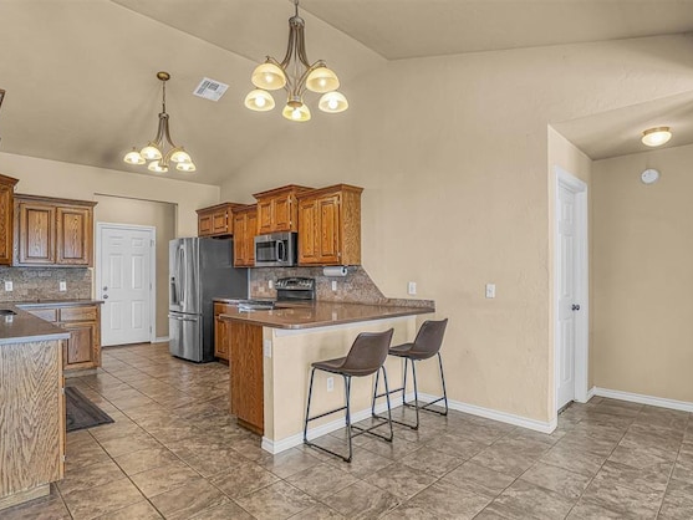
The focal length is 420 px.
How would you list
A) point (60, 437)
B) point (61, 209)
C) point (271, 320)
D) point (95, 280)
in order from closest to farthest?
point (60, 437) → point (271, 320) → point (61, 209) → point (95, 280)

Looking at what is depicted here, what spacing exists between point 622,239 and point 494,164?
171 centimetres

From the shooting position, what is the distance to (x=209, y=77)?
15.4 feet

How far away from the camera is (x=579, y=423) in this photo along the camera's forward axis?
3731 mm

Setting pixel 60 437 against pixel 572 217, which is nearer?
pixel 60 437

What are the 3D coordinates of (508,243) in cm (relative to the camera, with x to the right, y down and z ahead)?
(139, -15, 374)

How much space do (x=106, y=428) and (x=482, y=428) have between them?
3092mm

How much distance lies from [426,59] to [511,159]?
1387mm

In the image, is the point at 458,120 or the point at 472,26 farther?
the point at 458,120

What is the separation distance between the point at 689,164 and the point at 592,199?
0.81m

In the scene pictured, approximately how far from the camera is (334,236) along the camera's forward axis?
4729mm

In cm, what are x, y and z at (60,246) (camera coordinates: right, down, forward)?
(-368, -17, 530)

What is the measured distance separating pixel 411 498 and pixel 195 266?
4504mm

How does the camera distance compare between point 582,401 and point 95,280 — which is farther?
point 95,280

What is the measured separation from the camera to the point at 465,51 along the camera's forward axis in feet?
12.8

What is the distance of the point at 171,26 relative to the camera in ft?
12.9

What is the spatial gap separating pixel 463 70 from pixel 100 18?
3.31 meters

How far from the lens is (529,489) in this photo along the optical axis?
2.59 m

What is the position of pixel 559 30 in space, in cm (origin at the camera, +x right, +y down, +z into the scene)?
(155, -168, 318)

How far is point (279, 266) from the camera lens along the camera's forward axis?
18.2 feet

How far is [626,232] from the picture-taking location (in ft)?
14.4

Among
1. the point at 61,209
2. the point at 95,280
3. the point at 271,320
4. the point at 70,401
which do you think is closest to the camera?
the point at 271,320

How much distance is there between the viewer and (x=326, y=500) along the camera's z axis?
7.87 feet
